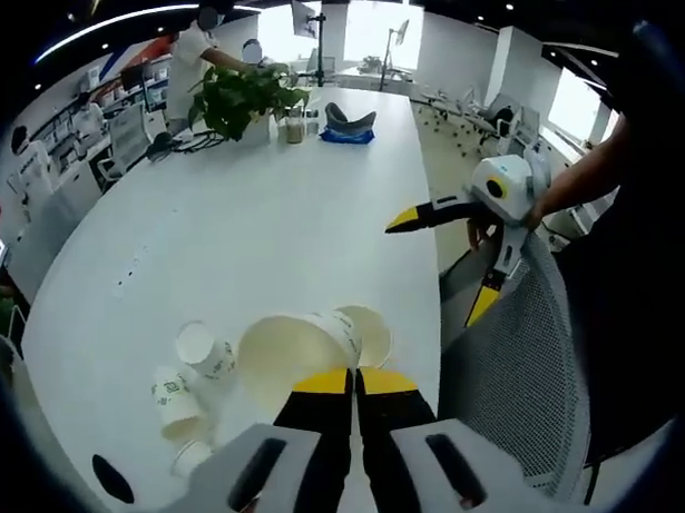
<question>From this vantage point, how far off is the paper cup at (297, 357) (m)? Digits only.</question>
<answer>0.113</answer>
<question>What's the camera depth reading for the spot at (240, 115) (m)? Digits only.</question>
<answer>0.557</answer>
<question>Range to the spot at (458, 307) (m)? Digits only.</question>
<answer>0.354</answer>
